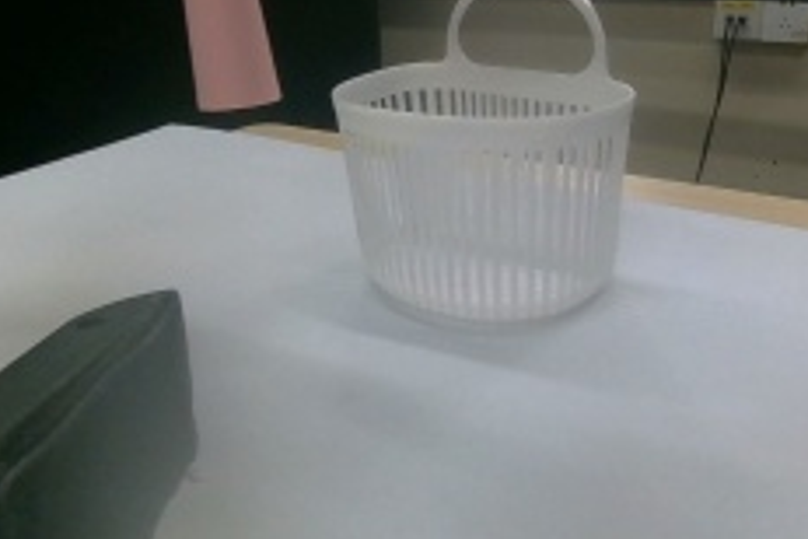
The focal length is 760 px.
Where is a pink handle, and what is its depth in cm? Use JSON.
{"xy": [236, 82], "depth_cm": 27.3}
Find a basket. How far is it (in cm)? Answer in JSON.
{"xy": [484, 145], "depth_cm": 29.7}
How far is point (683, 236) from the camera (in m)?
0.416
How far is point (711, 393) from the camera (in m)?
0.286
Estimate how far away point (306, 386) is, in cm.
30.2
